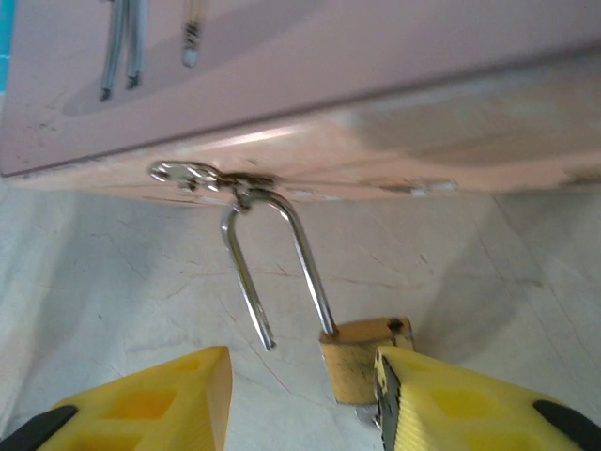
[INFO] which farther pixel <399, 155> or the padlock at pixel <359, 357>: The padlock at pixel <359, 357>.
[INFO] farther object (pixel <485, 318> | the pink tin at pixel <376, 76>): Pixel <485, 318>.
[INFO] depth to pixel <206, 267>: 20cm.
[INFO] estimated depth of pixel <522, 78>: 4cm.
